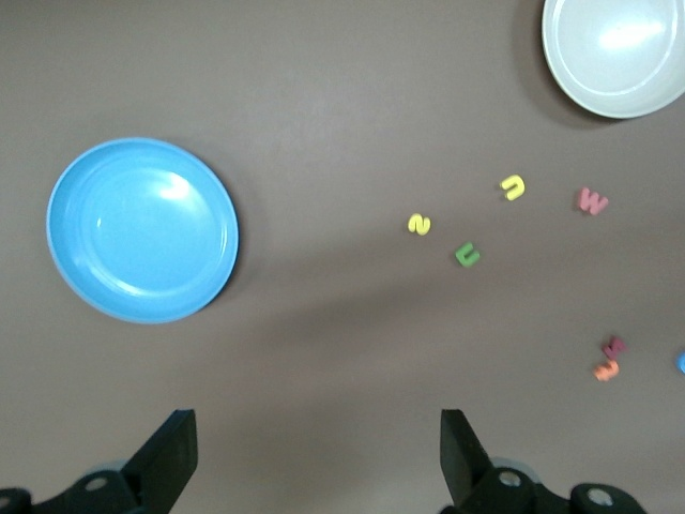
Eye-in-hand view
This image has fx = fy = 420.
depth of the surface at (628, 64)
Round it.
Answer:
18in.
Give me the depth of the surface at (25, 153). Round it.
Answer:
17in.
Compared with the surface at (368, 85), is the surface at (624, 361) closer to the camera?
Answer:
No.
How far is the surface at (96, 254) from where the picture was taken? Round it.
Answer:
18in.
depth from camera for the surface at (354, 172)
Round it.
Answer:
18in.
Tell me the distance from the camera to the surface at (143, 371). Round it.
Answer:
19in.
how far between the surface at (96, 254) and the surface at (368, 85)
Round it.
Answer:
14in.
